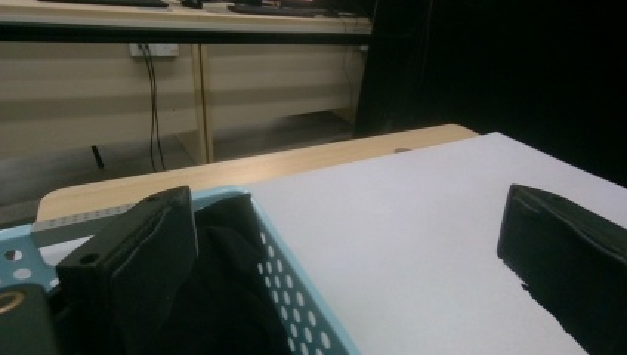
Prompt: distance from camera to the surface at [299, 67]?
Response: Its depth is about 1.618 m.

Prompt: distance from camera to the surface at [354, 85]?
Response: Its depth is about 1.888 m.

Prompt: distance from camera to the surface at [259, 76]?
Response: Its depth is about 1.520 m.

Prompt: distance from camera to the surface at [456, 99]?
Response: Its depth is about 1.345 m.

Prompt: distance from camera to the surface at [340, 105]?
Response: Its depth is about 1.921 m.

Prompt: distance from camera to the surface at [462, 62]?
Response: Its depth is about 1.304 m.

